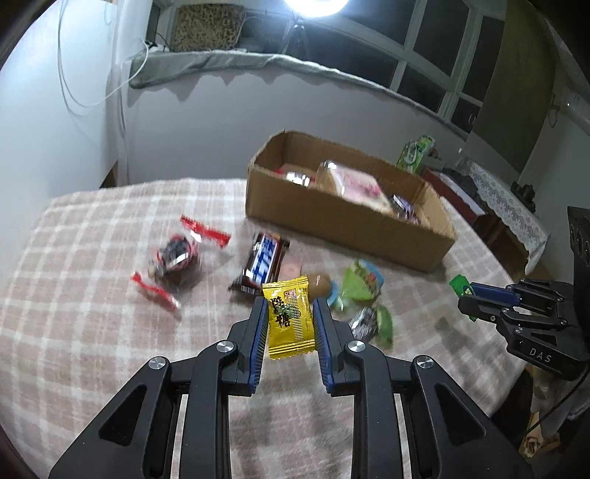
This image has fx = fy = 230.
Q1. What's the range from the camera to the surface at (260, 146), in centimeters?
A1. 69.3cm

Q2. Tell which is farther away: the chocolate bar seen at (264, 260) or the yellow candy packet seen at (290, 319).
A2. The chocolate bar

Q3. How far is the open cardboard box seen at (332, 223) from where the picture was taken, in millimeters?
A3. 239mm

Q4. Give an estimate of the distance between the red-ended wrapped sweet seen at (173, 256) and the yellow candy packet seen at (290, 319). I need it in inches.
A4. 4.5in

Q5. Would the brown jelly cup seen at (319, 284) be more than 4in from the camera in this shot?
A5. Yes

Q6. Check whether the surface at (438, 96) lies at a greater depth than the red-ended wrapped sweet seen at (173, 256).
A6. Yes

